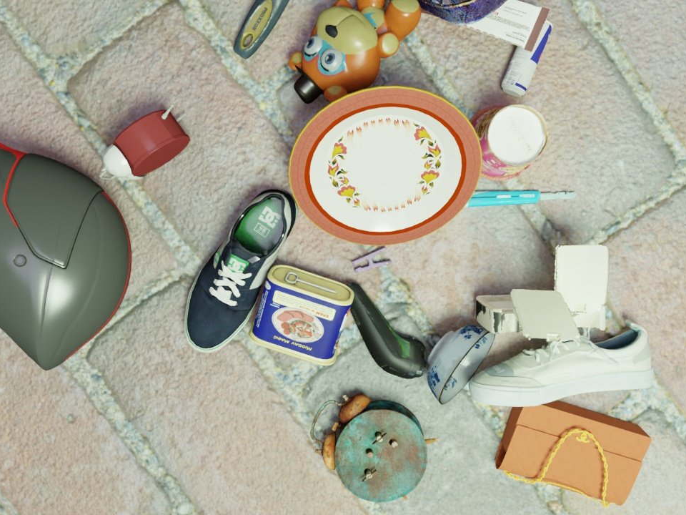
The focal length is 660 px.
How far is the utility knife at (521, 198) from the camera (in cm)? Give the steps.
Opposite edges: (469, 199), (575, 193)
Physical size parallel to the image plane ≈ 13.8 cm
Size in the image = √((575 − 469)² + (199 − 193)²) = 106 px
Distance from the camera = focal length × physical size / size in the image = 660 × 13.8 / 106 = 85.9 cm
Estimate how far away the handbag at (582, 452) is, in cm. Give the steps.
Opposite edges: (505, 427), (640, 468)
Physical size parallel to the image plane ≈ 18.5 cm
Size in the image = √((640 − 505)² + (468 − 427)²) = 141 px
Distance from the camera = focal length × physical size / size in the image = 660 × 18.5 / 141 = 86.6 cm
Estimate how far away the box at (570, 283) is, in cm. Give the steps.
Opposite edges: (476, 297), (606, 297)
Physical size parallel to the image plane ≈ 15.2 cm
Size in the image = 606 − 476 = 130 px
Distance from the camera = focal length × physical size / size in the image = 660 × 15.2 / 130 = 77.2 cm
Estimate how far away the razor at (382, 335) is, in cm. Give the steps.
Opposite edges: (349, 283), (420, 376)
Physical size parallel to the image plane ≈ 15.2 cm
Size in the image = √((420 − 349)² + (376 − 283)²) = 117 px
Distance from the camera = focal length × physical size / size in the image = 660 × 15.2 / 117 = 85.7 cm
